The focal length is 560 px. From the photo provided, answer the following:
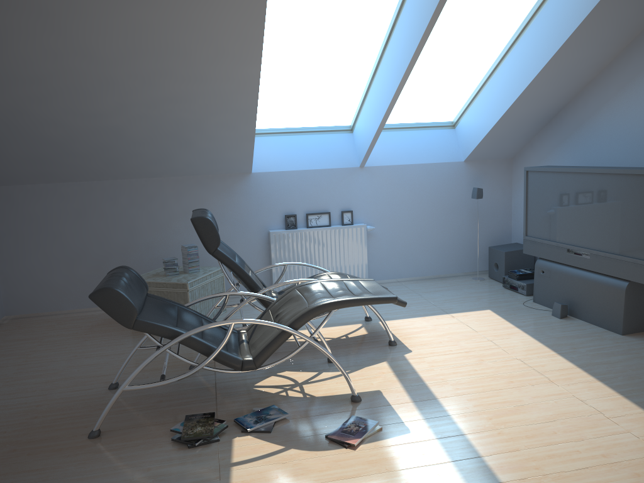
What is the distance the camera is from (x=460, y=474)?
295cm

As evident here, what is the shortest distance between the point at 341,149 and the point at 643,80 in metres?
3.29

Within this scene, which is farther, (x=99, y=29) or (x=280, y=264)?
(x=280, y=264)

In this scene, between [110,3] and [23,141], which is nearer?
[110,3]

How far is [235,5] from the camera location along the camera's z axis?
159 inches

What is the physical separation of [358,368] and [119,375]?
1851mm

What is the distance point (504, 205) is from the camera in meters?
7.37

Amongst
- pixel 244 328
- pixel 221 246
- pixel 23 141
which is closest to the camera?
pixel 244 328

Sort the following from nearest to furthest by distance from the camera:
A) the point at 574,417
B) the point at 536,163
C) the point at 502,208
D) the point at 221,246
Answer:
the point at 574,417, the point at 221,246, the point at 536,163, the point at 502,208

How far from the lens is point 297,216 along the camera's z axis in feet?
22.4

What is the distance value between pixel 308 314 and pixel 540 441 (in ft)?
5.24

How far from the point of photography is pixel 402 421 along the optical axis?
11.6 ft

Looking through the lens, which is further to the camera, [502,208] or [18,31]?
[502,208]

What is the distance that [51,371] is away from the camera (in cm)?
467

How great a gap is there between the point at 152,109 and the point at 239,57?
107 cm

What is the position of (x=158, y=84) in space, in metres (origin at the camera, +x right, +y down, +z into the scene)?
(-1.40, -1.35, 4.80)

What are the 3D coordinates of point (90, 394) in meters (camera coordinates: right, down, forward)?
(-1.74, 1.15, 4.19)

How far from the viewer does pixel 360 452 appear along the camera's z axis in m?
3.21

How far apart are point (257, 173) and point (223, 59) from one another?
217cm

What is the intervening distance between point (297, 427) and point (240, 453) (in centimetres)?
42

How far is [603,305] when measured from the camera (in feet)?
16.7

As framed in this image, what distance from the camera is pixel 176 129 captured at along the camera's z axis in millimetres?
5518

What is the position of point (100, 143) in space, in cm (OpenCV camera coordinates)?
(-220, -98, 556)
